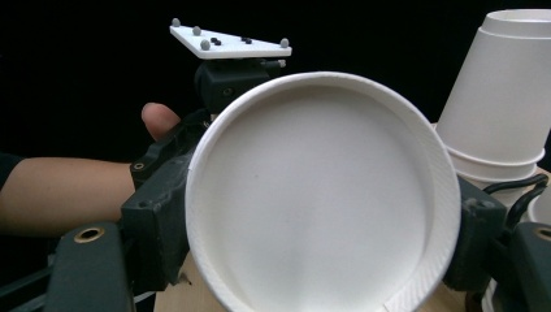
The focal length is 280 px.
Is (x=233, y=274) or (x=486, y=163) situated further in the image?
(x=486, y=163)

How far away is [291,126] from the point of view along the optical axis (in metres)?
0.077

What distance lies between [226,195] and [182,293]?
303mm

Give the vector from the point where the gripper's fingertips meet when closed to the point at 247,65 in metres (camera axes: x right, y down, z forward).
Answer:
(-0.028, -0.069, 0.084)

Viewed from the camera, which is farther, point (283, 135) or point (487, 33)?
point (487, 33)

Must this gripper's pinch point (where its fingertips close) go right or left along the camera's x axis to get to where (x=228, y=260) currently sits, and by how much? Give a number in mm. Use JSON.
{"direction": "left", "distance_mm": 21}

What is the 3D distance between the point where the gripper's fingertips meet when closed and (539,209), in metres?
0.209

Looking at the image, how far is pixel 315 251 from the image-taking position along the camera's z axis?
8.0 cm

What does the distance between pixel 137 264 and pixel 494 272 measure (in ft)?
0.281

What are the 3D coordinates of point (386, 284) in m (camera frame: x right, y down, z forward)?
(0.031, 0.036, 0.079)

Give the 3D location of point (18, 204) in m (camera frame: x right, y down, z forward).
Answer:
(-0.282, 0.054, 0.309)

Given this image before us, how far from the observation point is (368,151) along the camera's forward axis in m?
0.080

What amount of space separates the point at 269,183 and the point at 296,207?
10 millimetres

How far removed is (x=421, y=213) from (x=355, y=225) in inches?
0.75

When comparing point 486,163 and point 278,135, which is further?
point 486,163

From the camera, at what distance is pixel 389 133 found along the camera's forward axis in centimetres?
8.0

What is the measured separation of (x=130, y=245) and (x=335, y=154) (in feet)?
0.184

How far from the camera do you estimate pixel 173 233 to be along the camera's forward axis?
0.072 metres

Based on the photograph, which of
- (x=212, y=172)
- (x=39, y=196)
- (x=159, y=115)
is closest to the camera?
(x=212, y=172)

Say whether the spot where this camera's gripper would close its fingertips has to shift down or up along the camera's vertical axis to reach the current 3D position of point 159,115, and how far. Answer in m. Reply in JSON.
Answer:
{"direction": "up", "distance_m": 0.038}

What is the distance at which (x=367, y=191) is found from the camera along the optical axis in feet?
0.265

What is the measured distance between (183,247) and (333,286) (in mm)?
43

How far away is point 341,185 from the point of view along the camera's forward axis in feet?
0.261

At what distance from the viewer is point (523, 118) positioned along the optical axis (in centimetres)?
21.8

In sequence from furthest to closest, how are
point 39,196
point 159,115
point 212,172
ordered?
1. point 39,196
2. point 159,115
3. point 212,172

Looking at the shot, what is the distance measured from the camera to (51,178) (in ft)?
1.037

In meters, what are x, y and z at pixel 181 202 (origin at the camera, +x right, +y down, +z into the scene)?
(-0.025, 0.012, 0.075)
